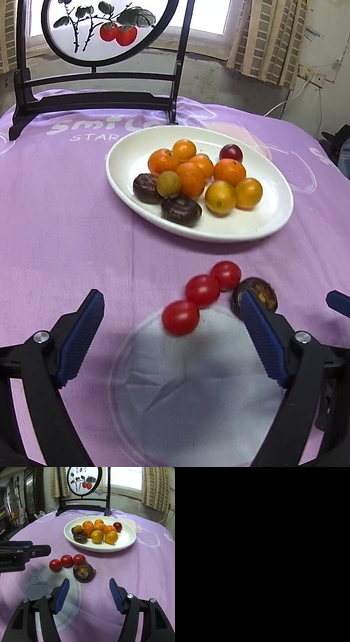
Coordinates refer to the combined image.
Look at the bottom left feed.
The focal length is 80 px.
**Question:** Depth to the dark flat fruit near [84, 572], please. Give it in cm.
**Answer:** 16 cm

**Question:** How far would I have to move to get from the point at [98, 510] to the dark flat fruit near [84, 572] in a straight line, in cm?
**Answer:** 43 cm

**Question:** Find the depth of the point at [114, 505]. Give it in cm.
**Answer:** 90 cm

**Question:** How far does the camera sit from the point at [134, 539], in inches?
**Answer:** 9 in

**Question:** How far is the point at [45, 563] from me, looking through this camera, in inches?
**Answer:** 8 in

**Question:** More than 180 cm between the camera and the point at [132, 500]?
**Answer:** No

